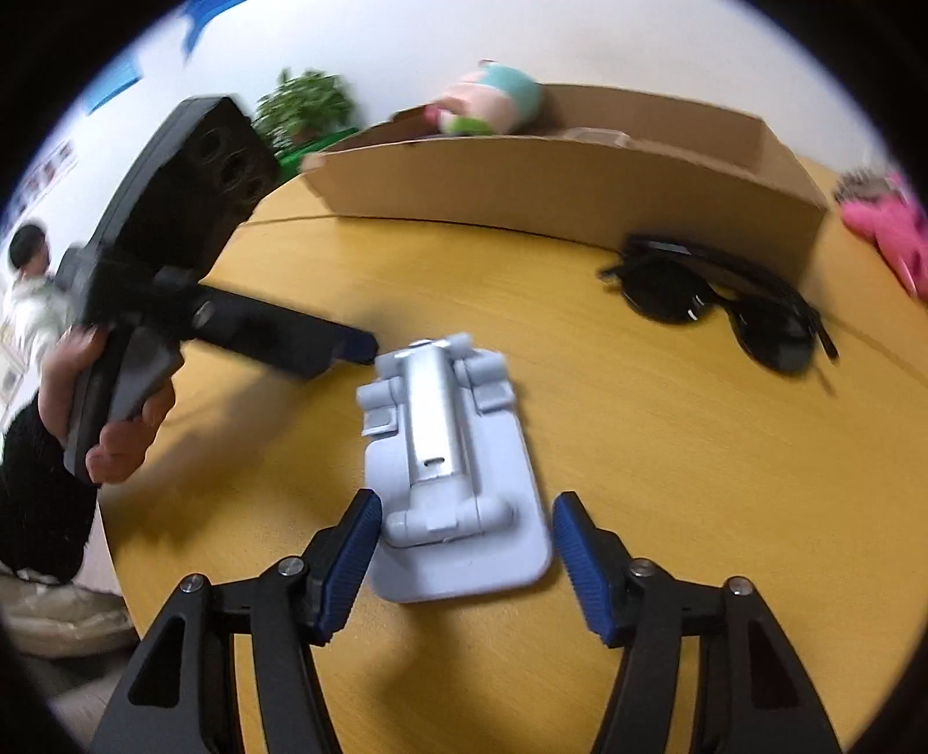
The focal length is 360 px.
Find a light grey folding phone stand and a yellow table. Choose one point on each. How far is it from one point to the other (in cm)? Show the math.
Light grey folding phone stand: pixel (446, 464), depth ≈ 11.5 cm
Yellow table: pixel (666, 464), depth ≈ 12.2 cm
Gap across the image ≈ 8.5 cm
Depth gap = 12.2 - 11.5 = 0.7 cm
Straight-line distance = √(gap across the image² + depth gap²) = √(8.5² + 0.7²) = 8.5 cm
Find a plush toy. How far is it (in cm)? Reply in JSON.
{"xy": [493, 98], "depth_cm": 31.0}
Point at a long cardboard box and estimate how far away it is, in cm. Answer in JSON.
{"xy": [569, 185], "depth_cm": 17.5}
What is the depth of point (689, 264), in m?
0.16
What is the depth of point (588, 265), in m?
0.20
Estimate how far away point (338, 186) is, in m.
0.27
